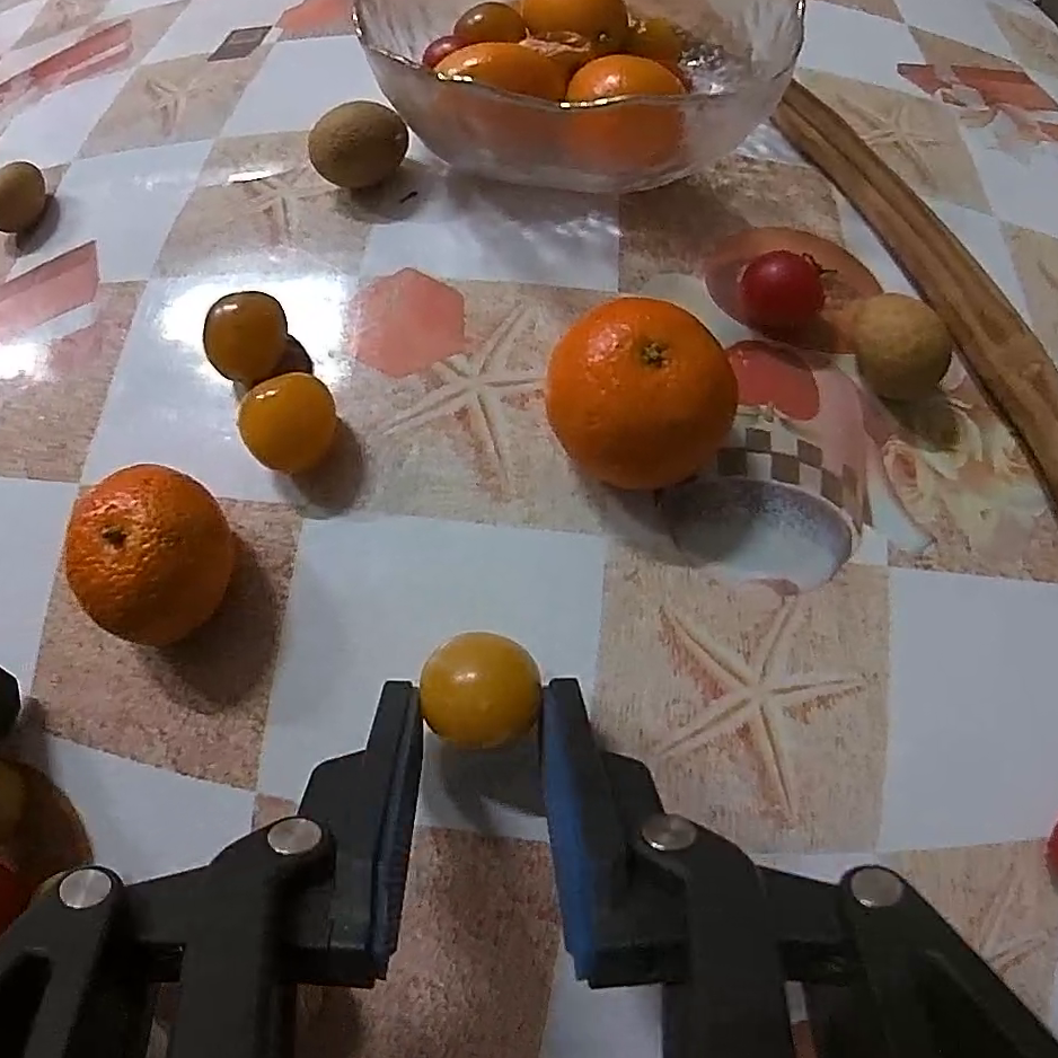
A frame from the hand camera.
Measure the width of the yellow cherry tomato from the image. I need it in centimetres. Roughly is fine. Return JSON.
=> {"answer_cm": 2}
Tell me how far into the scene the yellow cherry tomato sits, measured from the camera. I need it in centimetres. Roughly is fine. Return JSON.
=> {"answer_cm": 11}
